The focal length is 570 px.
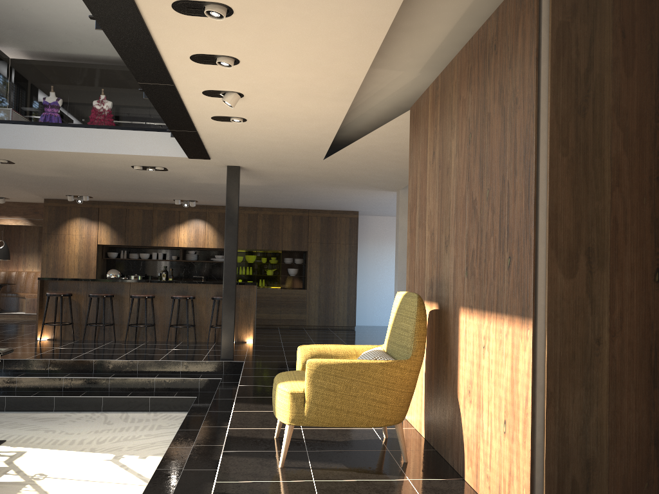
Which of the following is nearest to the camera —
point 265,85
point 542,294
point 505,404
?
point 542,294

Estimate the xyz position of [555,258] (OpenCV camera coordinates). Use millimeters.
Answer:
(1037, 19, 2616)

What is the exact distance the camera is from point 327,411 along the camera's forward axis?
3530 mm

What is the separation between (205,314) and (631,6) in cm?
825

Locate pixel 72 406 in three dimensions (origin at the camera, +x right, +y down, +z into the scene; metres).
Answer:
(-3.13, 1.85, 6.95)

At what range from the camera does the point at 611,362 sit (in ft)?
8.62

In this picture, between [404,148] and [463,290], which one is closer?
[463,290]

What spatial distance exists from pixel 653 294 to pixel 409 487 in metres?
1.66

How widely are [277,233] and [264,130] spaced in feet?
22.9

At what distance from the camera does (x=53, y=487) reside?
4530 mm

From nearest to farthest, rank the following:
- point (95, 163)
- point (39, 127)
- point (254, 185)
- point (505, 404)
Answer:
point (505, 404), point (39, 127), point (95, 163), point (254, 185)

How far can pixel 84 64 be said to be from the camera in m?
29.1

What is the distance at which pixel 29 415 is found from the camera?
671 cm

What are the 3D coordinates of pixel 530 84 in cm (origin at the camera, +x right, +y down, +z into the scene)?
(95, -81, 270)

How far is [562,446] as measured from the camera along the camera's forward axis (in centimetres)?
259

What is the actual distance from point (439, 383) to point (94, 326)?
7386mm

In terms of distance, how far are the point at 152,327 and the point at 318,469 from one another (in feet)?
22.5

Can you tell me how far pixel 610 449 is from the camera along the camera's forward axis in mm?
2614

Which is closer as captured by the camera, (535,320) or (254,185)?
(535,320)

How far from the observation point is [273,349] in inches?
356

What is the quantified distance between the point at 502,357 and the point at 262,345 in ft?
23.1

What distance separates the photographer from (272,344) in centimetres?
971

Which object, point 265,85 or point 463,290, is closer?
point 463,290
